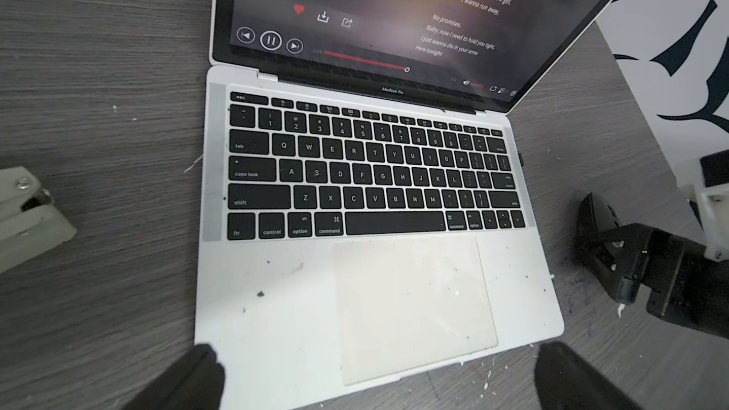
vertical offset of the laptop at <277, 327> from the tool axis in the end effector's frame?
down by 0.089m
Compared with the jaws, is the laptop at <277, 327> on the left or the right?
left
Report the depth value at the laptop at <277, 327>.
0.212m
